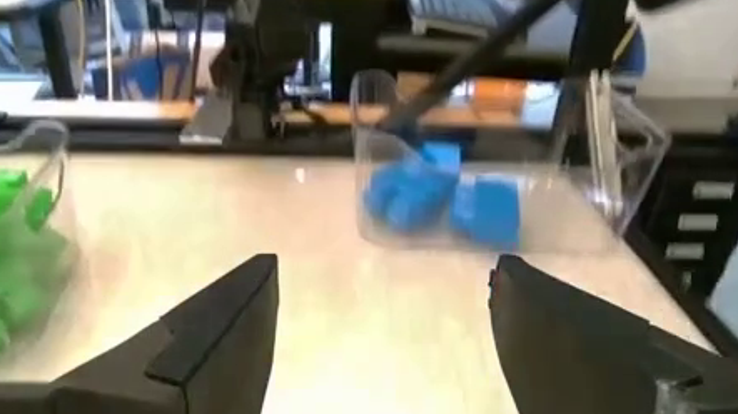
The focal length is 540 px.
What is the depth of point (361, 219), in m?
0.490
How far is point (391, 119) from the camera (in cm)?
59.1
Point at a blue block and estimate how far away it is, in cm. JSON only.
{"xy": [485, 214], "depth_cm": 46.2}
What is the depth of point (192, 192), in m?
0.550
